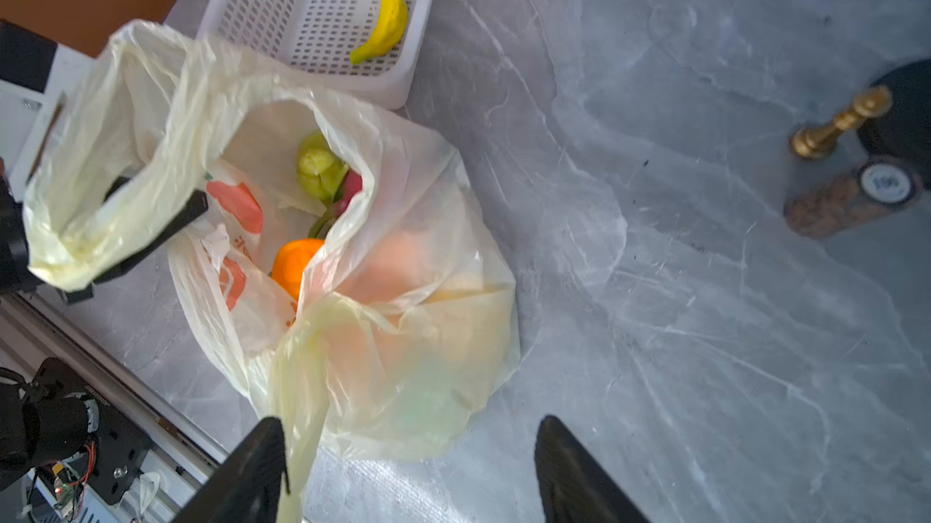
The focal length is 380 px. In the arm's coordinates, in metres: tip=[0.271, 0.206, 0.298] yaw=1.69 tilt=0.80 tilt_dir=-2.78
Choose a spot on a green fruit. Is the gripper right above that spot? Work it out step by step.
Green fruit: pixel (318, 163)
Spot straight below the gripper: (485, 374)
Offset right in the image ≈ -0.152 m
Offset up in the image ≈ 0.188 m
Image right, in the arm's axes = (cos(yaw), sin(yaw)) = (cos(1.69), sin(1.69)) = (-0.119, 0.993)
Image up, in the arm's axes = (-sin(yaw), cos(yaw)) = (-0.993, -0.119)
Move = offset right × image right + offset up × image up = -0.152 × (-0.119, 0.993) + 0.188 × (-0.993, -0.119) = (-0.169, -0.173) m
Goal = tip + move = (0.271, 0.206) + (-0.169, -0.173) = (0.102, 0.033) m
Distance to move = √((-0.169)² + (-0.173)²) = 0.242 m
Lined up (within 0.02 m)? 0.242 ≥ 0.02, so no
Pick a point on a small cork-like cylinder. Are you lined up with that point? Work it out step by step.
Small cork-like cylinder: pixel (849, 204)
Spot straight below the gripper: (485, 374)
Offset right in the image ≈ 0.277 m
Offset up in the image ≈ 0.119 m
Image right, in the arm's axes = (cos(yaw), sin(yaw)) = (cos(1.69), sin(1.69)) = (-0.119, 0.993)
Image up, in the arm's axes = (-sin(yaw), cos(yaw)) = (-0.993, -0.119)
Move = offset right × image right + offset up × image up = 0.277 × (-0.119, 0.993) + 0.119 × (-0.993, -0.119) = (-0.151, 0.261) m
Goal = tip + move = (0.271, 0.206) + (-0.151, 0.261) = (0.120, 0.467) m
Distance to move = √((-0.151)² + 0.261²) = 0.302 m
Lined up (within 0.02 m)? 0.302 ≥ 0.02, so no
